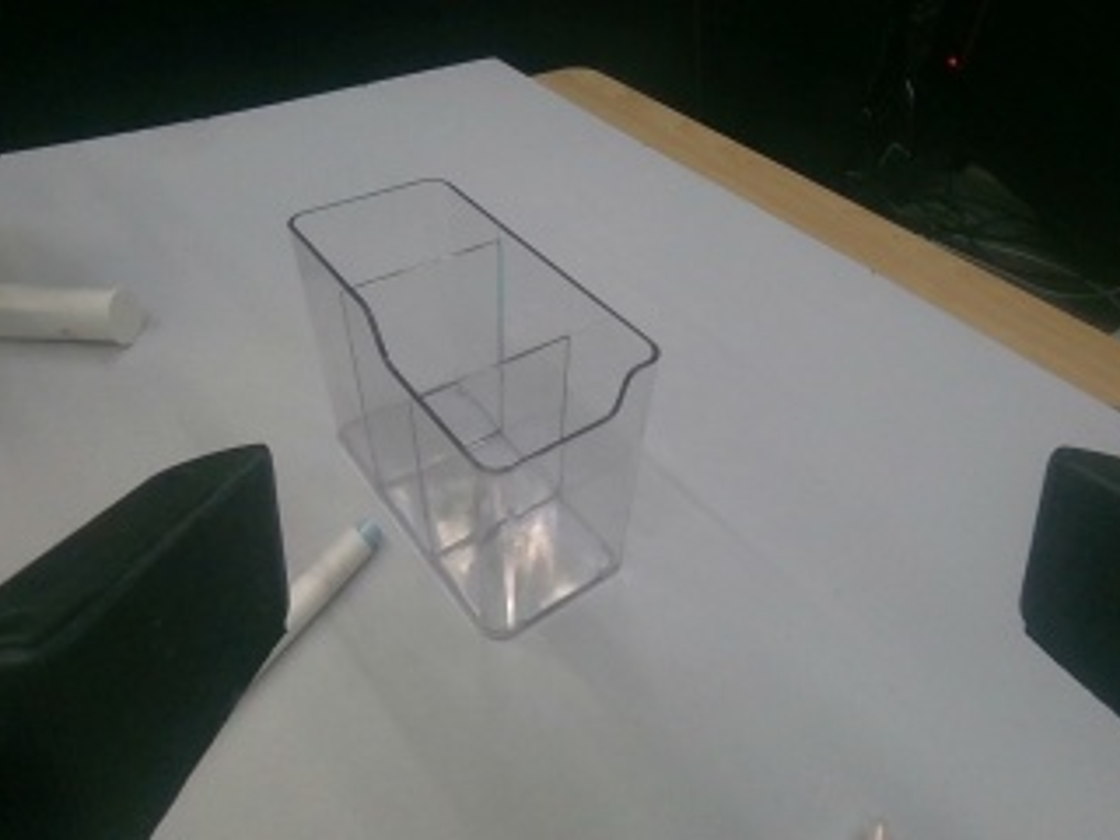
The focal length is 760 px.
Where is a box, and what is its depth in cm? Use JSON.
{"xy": [474, 411], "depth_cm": 24.7}
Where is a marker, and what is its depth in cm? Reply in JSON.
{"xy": [26, 313], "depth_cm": 34.6}
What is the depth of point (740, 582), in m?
0.28
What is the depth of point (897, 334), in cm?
40.7
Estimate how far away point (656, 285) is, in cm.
42.6
